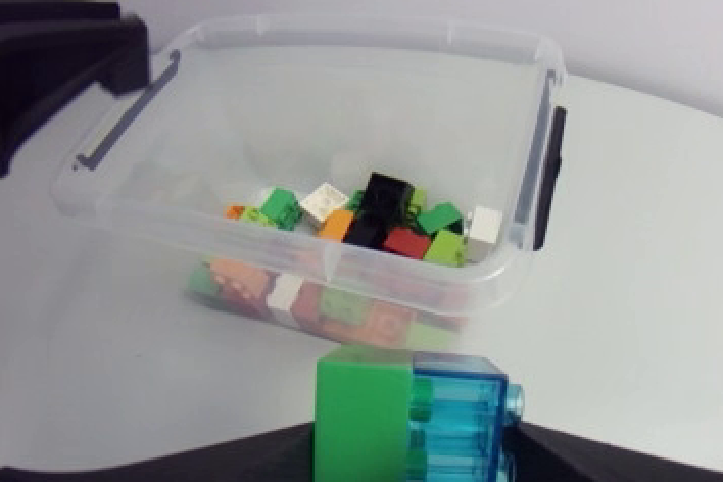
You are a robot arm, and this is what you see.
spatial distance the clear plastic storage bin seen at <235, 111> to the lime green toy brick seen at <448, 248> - 21.7 cm.
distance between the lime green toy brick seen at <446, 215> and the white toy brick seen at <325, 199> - 10.6 cm.
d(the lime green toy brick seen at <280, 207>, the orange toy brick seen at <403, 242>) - 11.3 cm.
